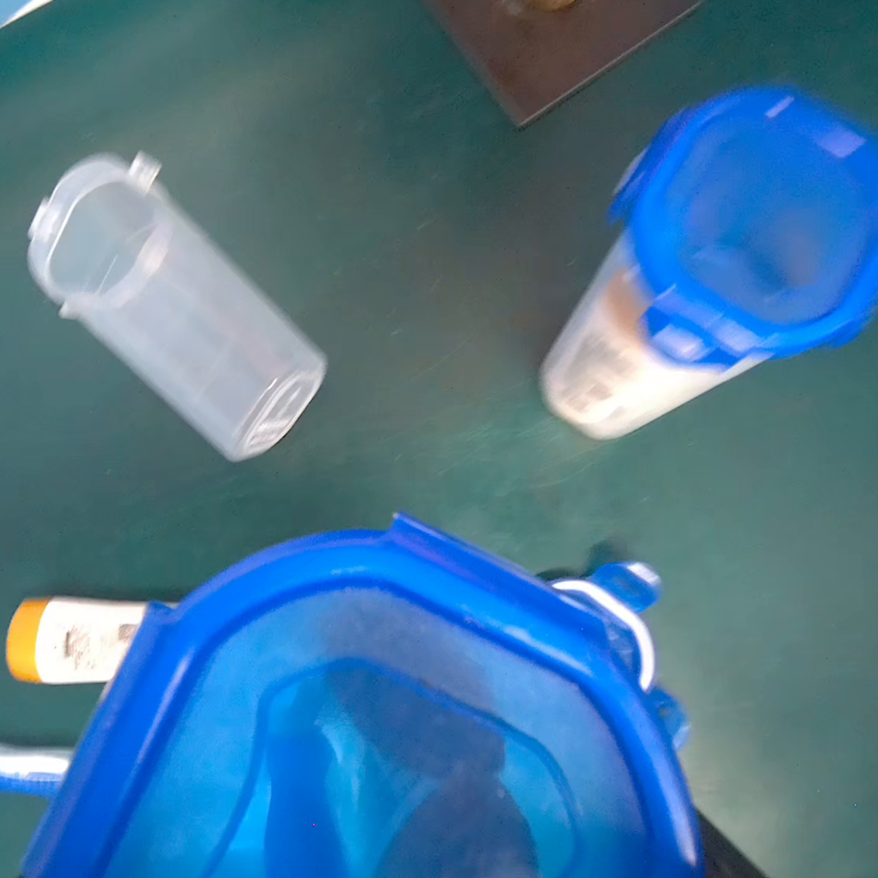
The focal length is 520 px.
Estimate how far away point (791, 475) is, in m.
0.300
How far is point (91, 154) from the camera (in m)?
0.335
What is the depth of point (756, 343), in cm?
16.3
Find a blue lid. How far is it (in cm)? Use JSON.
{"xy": [760, 205], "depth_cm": 17.1}
